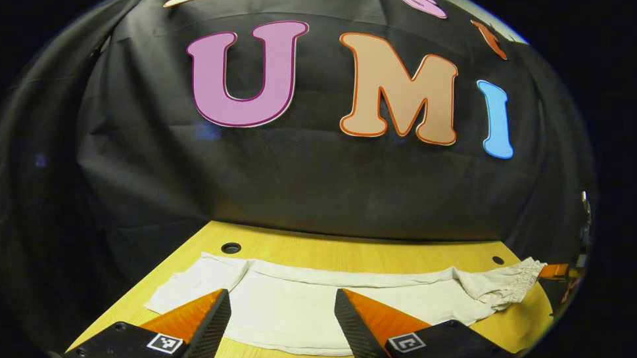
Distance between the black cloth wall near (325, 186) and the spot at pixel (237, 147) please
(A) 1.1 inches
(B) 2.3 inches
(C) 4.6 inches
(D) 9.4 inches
D

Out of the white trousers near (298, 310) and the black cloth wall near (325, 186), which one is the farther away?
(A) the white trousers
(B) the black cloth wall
B

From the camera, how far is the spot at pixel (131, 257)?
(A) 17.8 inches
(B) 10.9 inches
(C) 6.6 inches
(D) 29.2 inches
A

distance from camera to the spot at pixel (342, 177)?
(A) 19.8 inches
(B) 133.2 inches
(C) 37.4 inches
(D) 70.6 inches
A

